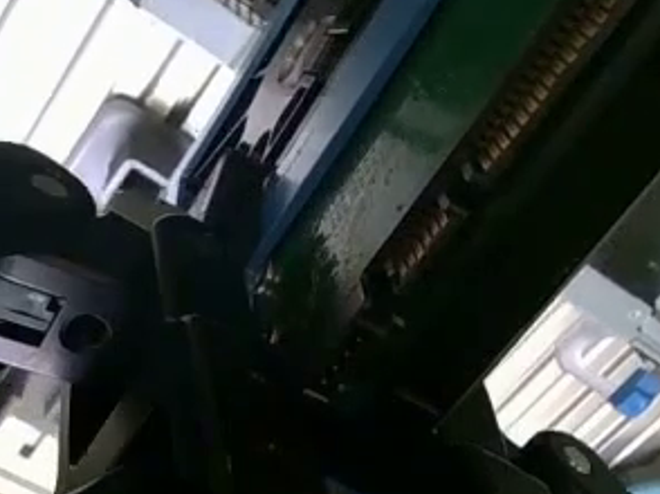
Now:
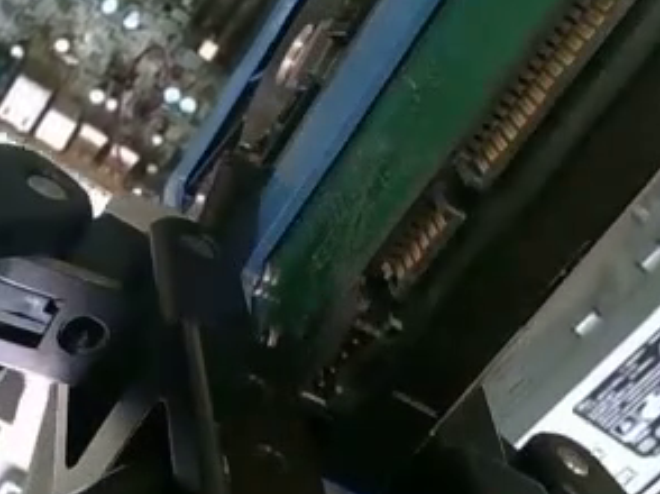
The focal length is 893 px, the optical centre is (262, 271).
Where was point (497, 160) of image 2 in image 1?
moved
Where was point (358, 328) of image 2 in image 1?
moved
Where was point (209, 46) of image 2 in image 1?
out of view
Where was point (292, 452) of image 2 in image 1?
on the gripper
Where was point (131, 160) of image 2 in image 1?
out of view
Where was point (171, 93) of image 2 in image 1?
out of view
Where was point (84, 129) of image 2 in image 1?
out of view
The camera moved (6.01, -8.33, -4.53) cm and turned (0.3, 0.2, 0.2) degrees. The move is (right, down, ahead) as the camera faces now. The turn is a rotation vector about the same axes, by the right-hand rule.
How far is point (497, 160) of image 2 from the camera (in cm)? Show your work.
Same point in image 1: it moved, so can't triangulate
Estimated depth ≈ 9.8 cm
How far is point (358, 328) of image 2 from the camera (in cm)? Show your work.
Same point in image 1: it moved, so can't triangulate
Estimated depth ≈ 10.8 cm
